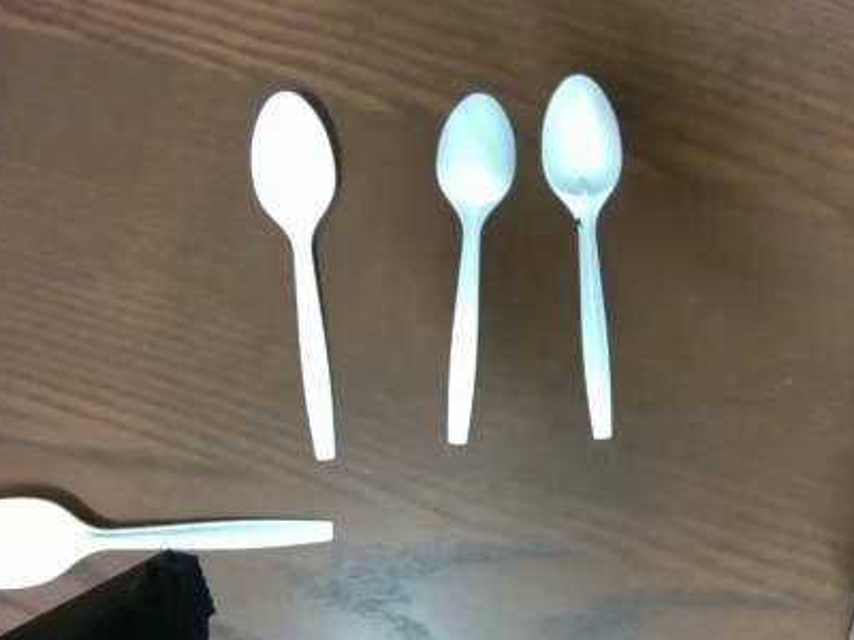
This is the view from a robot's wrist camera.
<question>Under 60 cm from my fingertips to the white spoon @ (x=9, y=540)? Return JSON.</question>
<answer>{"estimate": true}</answer>
